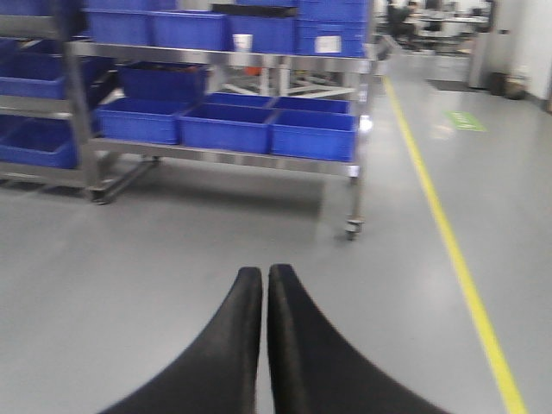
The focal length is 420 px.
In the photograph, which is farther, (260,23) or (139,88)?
(139,88)

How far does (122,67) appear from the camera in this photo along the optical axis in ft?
7.88

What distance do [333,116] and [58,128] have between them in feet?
5.20

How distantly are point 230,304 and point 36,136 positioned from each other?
2.81 metres

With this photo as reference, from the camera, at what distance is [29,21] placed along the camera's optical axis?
1.96 meters

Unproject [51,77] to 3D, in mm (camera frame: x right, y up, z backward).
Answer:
(-1173, 605, -2350)

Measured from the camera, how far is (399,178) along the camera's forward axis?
9.468 ft

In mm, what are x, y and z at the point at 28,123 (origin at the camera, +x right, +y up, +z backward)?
(-1394, 375, -2518)

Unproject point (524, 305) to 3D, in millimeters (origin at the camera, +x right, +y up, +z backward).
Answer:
(1038, -474, -1726)

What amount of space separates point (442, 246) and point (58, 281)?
1.76 metres

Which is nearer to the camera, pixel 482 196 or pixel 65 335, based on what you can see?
pixel 65 335

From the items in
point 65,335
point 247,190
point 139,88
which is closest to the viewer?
point 65,335

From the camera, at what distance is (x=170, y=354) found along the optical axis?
1.44 m

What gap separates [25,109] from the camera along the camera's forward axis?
214.4 cm

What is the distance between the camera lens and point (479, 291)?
5.890 feet

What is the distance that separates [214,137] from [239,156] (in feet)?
0.56

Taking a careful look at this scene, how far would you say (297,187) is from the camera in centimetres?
271.7

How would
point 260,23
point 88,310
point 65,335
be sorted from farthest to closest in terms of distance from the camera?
point 260,23, point 88,310, point 65,335

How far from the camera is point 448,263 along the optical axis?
1983mm

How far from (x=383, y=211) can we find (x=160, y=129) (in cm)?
130.9

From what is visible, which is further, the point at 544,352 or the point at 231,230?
the point at 231,230

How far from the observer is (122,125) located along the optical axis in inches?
86.31

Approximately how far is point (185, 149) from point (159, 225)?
1.373 ft
